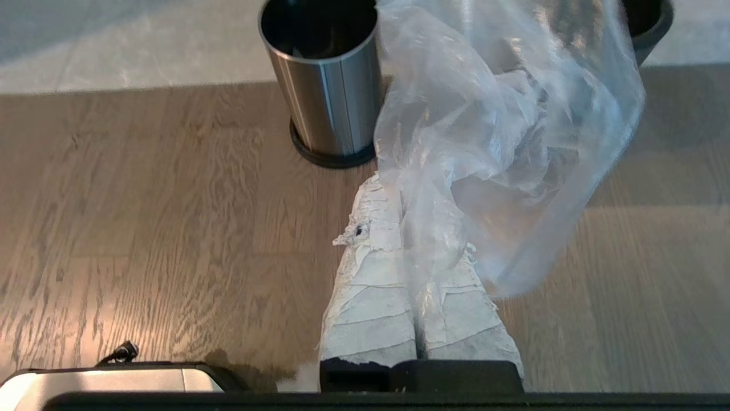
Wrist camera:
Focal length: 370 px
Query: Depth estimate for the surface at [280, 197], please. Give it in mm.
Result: roughly 784 mm
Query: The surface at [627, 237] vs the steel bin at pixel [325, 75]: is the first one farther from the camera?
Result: yep
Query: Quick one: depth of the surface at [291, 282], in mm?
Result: roughly 711 mm
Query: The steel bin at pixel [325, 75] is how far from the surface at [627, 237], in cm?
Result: roughly 64.7 cm
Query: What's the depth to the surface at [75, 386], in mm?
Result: roughly 440 mm
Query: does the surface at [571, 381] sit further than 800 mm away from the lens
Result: nope
